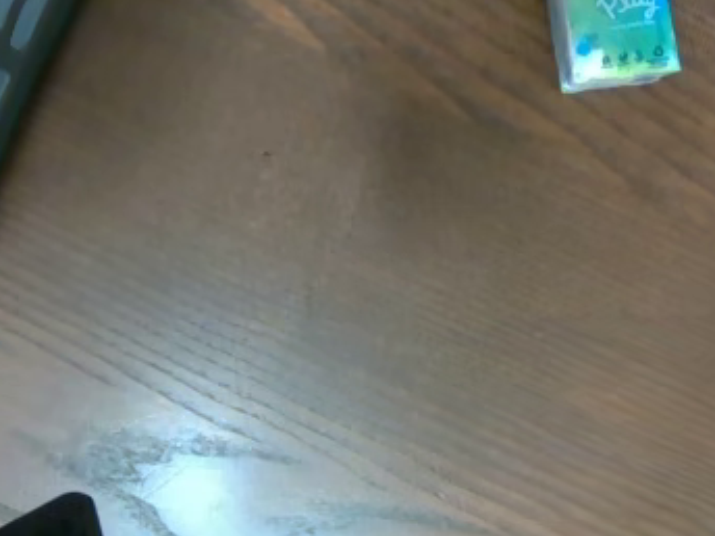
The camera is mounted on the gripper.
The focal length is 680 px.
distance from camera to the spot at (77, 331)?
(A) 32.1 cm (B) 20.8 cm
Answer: A
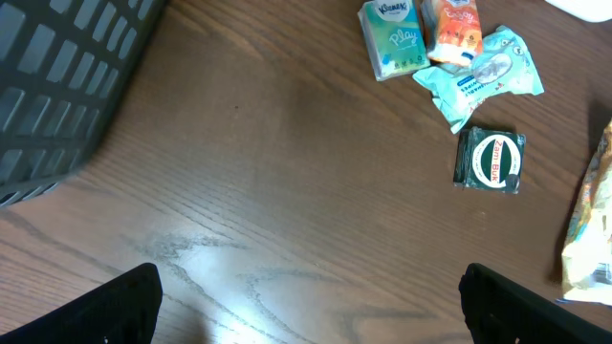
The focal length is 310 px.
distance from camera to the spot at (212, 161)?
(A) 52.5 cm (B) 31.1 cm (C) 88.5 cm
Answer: B
